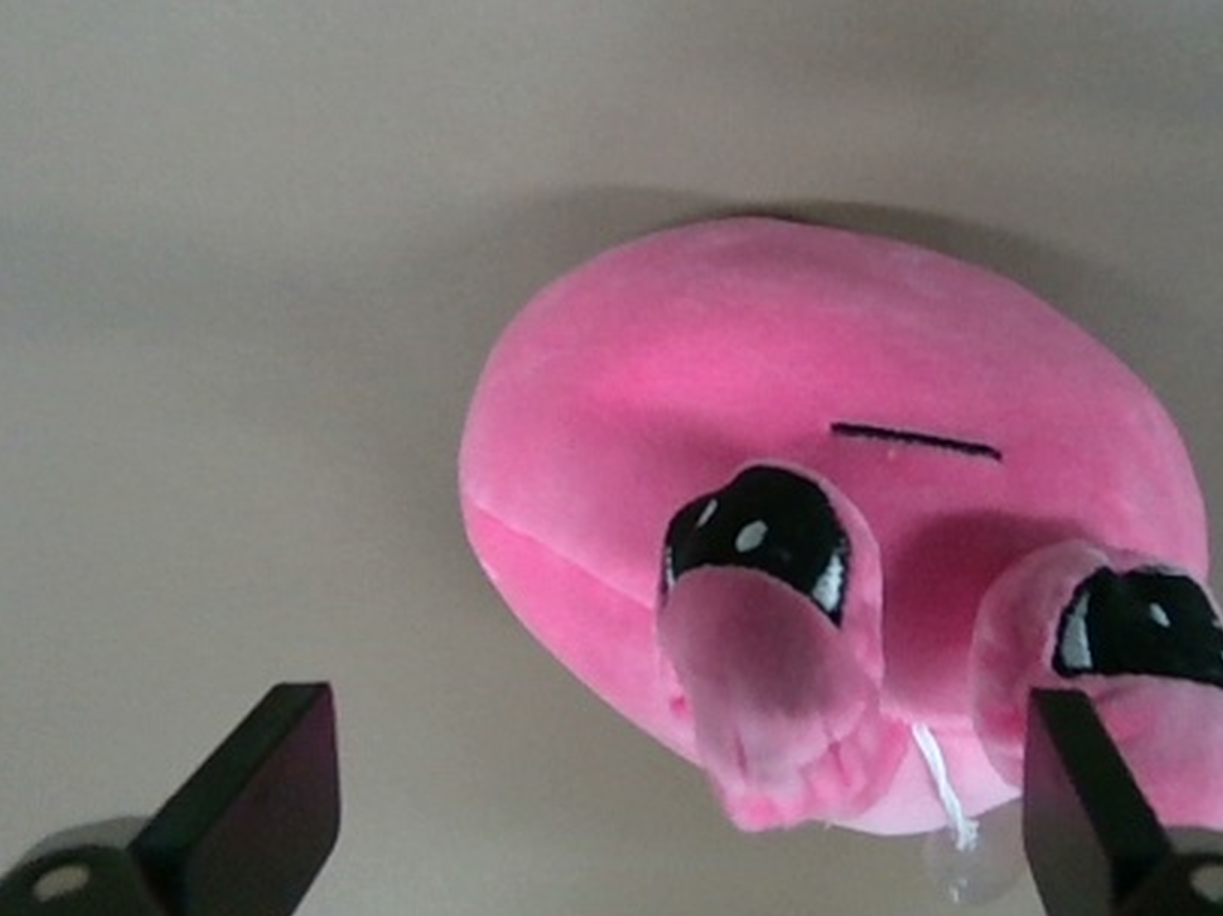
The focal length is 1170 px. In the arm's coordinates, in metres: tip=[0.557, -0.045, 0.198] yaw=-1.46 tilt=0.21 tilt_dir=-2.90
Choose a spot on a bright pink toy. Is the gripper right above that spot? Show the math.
Bright pink toy: at (808, 483)
Where the gripper would land: (686, 613)
Error right in the image ≈ 0.023 m
Error up in the image ≈ 0.013 m
Image right, in the arm's axes = (cos(yaw), sin(yaw)) = (cos(-1.46), sin(-1.46)) = (0.111, -0.994)
Image up, in the arm's axes = (-sin(yaw), cos(yaw)) = (0.994, 0.111)
Move = error right × image right + error up × image up = 0.023 × (0.111, -0.994) + 0.013 × (0.994, 0.111) = (0.015, -0.021) m
New position = tip + move = (0.557, -0.045) + (0.015, -0.021) = (0.572, -0.066) m
Length of the move = √(0.015² + (-0.021)²) = 0.026 m
Lined up (within 0.02 m)? 0.026 ≥ 0.02, so no
